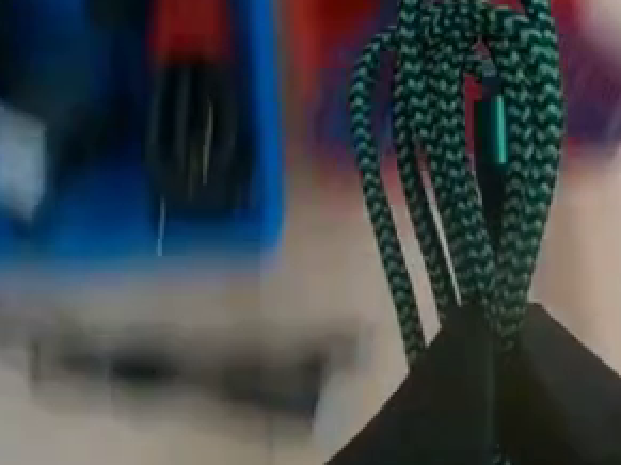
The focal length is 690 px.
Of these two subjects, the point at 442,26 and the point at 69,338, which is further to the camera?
the point at 69,338

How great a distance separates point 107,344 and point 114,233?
0.208 feet

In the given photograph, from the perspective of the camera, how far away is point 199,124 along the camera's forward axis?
21.9cm

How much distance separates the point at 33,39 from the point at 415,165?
0.192m

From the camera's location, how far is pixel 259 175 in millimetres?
216

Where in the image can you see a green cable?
[464, 109]

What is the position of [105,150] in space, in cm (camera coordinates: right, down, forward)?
(-6.0, -2.5, 22.0)

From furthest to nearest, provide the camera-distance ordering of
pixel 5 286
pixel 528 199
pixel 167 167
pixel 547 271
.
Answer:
pixel 547 271 > pixel 5 286 > pixel 167 167 > pixel 528 199

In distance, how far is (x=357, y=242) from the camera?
274 mm

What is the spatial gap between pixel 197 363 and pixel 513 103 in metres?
0.185

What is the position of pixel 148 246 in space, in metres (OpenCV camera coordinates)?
(-0.044, 0.004, 0.204)

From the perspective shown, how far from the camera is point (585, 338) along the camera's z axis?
286 millimetres

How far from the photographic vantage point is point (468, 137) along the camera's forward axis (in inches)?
3.99

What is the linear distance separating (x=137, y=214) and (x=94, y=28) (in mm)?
61

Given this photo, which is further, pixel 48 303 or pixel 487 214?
pixel 48 303

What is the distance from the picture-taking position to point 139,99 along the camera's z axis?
224 mm

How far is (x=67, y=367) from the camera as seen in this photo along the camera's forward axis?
25.1 centimetres

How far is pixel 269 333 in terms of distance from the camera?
264mm
